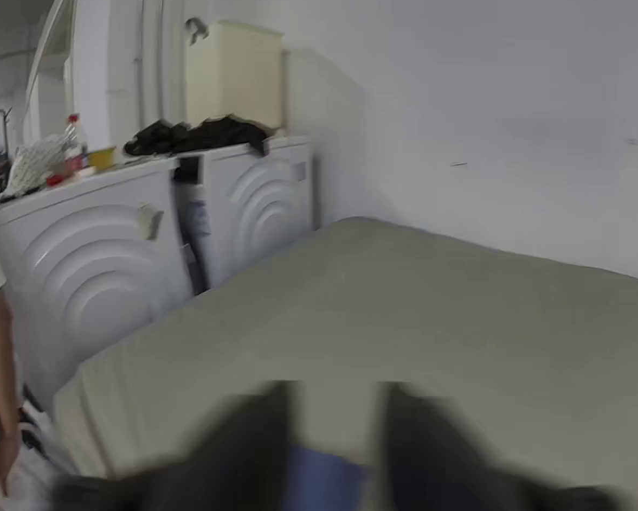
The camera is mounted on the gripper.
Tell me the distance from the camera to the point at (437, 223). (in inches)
46.2 in.
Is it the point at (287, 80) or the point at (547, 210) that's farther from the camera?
The point at (287, 80).
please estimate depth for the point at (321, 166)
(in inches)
55.5 in.
